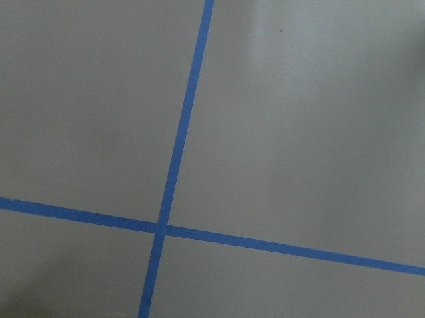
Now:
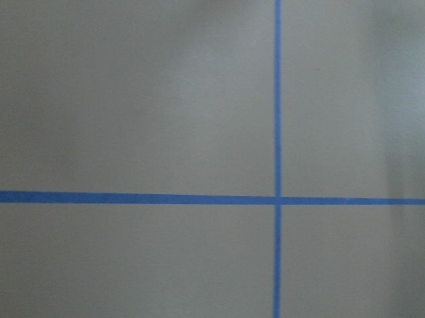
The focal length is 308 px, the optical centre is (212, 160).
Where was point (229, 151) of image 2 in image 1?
out of view
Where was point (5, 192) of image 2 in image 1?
[287, 246]
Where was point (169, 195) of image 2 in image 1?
[387, 263]
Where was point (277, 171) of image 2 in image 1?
out of view
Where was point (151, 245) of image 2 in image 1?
[371, 302]
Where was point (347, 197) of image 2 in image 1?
out of view
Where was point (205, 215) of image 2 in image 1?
[411, 284]
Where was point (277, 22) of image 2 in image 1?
out of view
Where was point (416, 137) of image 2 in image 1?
out of view
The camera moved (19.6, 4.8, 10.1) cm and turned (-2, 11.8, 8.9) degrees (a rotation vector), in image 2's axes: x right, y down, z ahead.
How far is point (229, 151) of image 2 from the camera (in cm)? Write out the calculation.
Same point in image 1: out of view, so can't triangulate
Depth by eye ≈ 36.5 cm
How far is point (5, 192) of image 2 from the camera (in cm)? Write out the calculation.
Same point in image 1: (287, 246)
Lens distortion: small
Corrected for the turn = (287, 246) rotated by (2, -11.8, -8.9) degrees = (233, 225)
Shift in x = 233 - 5 = 228 px
Pixels from centre = 233 - 212 = 21 px
Depth = (focal length * move right - pixels from centre * move ahead) / shift = (308 * 19.6 - 21 * 10.1) / 228 = (6036.8 - 212.1) / 228 = 5824.7 / 228 = 25.5 cm
